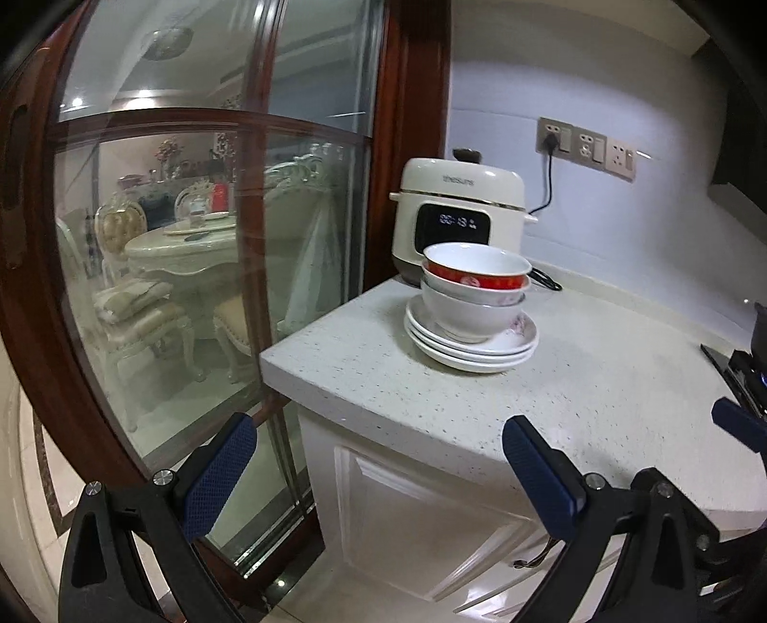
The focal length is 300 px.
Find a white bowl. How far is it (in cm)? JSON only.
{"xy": [472, 323], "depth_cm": 22.6}
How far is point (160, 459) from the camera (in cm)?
26.5
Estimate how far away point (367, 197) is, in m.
0.519
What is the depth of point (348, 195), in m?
0.506
